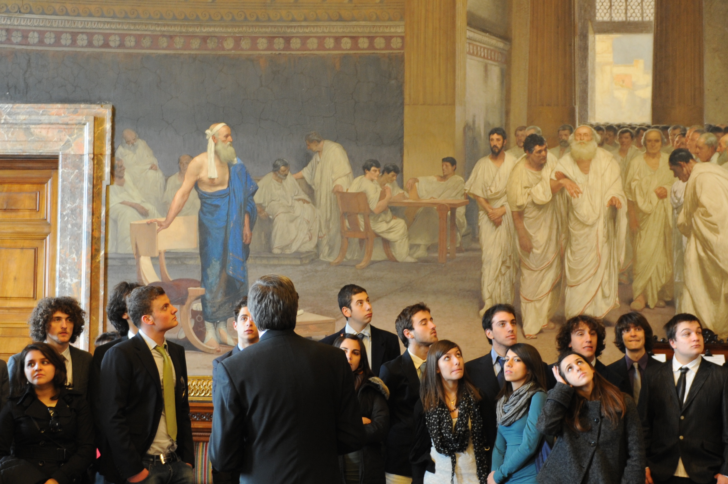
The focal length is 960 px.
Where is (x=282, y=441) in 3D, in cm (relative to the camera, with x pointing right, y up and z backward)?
(-29, -71, -339)

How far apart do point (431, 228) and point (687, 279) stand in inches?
72.1

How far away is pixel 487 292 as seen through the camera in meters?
6.82

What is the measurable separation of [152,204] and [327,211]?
50.2 inches

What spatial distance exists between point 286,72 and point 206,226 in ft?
4.14

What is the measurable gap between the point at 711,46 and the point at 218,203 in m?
3.71

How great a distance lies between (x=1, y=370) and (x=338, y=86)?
10.8 feet

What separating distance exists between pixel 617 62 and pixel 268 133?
2560 millimetres

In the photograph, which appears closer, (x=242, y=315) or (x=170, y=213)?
(x=242, y=315)

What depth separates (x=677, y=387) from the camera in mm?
5018

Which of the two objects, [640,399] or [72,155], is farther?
[72,155]

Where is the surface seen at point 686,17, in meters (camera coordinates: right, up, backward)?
(2.32, 1.61, -6.98)

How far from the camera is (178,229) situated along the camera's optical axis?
7011 millimetres

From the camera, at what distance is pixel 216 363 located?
139 inches

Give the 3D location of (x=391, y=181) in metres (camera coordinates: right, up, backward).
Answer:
(0.20, 0.44, -6.95)

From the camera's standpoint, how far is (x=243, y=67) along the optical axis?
7097 mm

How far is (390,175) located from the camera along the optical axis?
22.8ft

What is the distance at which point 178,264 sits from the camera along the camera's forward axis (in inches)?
275

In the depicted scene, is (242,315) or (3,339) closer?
(242,315)

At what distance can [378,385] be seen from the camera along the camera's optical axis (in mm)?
4765

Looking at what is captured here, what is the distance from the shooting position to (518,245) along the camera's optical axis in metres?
6.86
